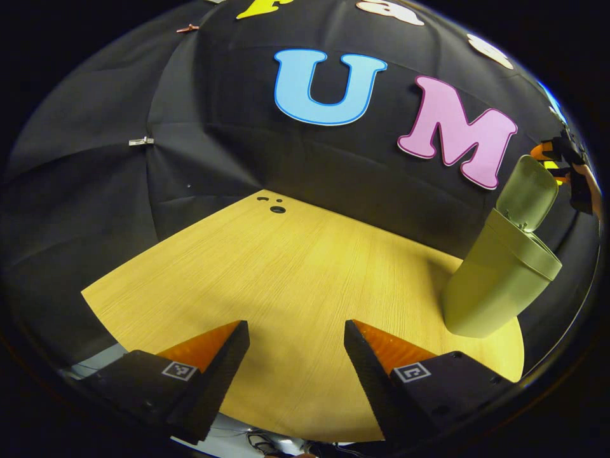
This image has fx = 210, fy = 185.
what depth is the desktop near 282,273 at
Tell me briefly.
Somewhere near 16.5in.
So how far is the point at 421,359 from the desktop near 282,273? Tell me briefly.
Somewhere around 14.2in.
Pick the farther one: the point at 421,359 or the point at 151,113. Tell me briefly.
The more distant is the point at 151,113.
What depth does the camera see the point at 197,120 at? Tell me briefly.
22.8in.
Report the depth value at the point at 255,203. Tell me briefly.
It's 27.6in away.
